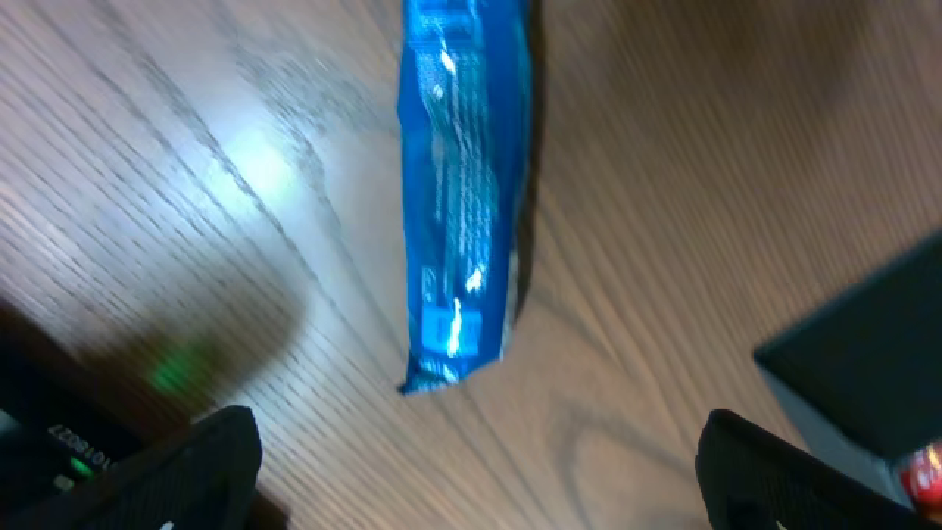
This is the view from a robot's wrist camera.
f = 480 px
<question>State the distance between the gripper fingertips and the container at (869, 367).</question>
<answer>224 millimeters</answer>
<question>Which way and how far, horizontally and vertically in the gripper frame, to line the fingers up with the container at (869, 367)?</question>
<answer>185 millimeters right and 67 millimeters down</answer>
